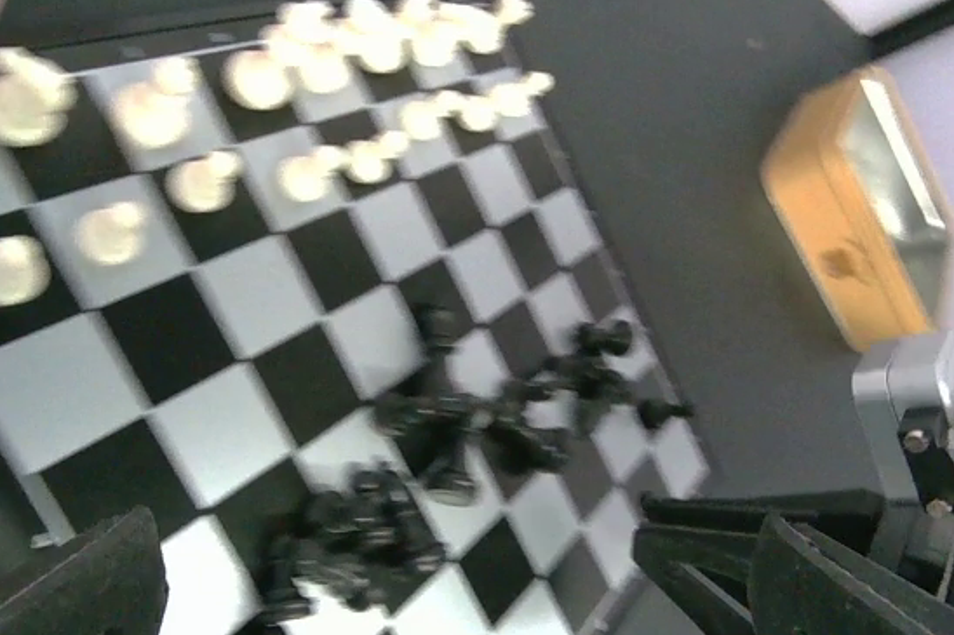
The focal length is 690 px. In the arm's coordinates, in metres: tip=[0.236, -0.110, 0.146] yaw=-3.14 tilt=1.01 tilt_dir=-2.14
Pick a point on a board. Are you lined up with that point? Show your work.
Board: pixel (195, 381)
Spot straight below the gripper: (169, 557)
Offset right in the picture: about 0.000 m
Offset up in the picture: about 0.049 m
Picture right, in the arm's axes = (cos(yaw), sin(yaw)) = (cos(-3.14), sin(-3.14)) = (-1.000, -0.002)
Picture up, in the arm's axes = (-sin(yaw), cos(yaw)) = (0.002, -1.000)
Move = offset right * picture right + offset up * picture up = 0.000 * (-1.000, -0.002) + 0.049 * (0.002, -1.000) = (0.000, -0.049) m
Target = tip + move = (0.236, -0.110) + (0.000, -0.049) = (0.236, -0.159) m
Distance to move = sqrt(0.000^2 + (-0.049)^2) = 0.049 m
Lined up (within 0.02 m)? 0.049 >= 0.02, so no
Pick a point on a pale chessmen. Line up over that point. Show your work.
Pale chessmen: pixel (28, 94)
Spot straight below the gripper: (169, 557)
Offset right in the picture: about -0.059 m
Offset up in the picture: about 0.106 m
Picture right, in the arm's axes = (cos(yaw), sin(yaw)) = (cos(-3.14), sin(-3.14)) = (-1.000, -0.002)
Picture up, in the arm's axes = (-sin(yaw), cos(yaw)) = (0.002, -1.000)
Move = offset right * picture right + offset up * picture up = -0.059 * (-1.000, -0.002) + 0.106 * (0.002, -1.000) = (0.059, -0.106) m
Target = tip + move = (0.236, -0.110) + (0.059, -0.106) = (0.295, -0.216) m
Distance to move = sqrt(0.059^2 + (-0.106)^2) = 0.121 m
Lined up to begin with (within 0.02 m)? 0.121 >= 0.02, so no
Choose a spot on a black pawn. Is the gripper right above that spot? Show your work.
Black pawn: pixel (655, 411)
Spot straight below the gripper: (169, 557)
Offset right in the picture: about 0.213 m
Offset up in the picture: about 0.070 m
Picture right, in the arm's axes = (cos(yaw), sin(yaw)) = (cos(-3.14), sin(-3.14)) = (-1.000, -0.002)
Picture up, in the arm's axes = (-sin(yaw), cos(yaw)) = (0.002, -1.000)
Move = offset right * picture right + offset up * picture up = 0.213 * (-1.000, -0.002) + 0.070 * (0.002, -1.000) = (-0.213, -0.070) m
Target = tip + move = (0.236, -0.110) + (-0.213, -0.070) = (0.023, -0.180) m
Distance to move = sqrt((-0.213)^2 + (-0.070)^2) = 0.224 m
Lined up (within 0.02 m)? 0.224 >= 0.02, so no
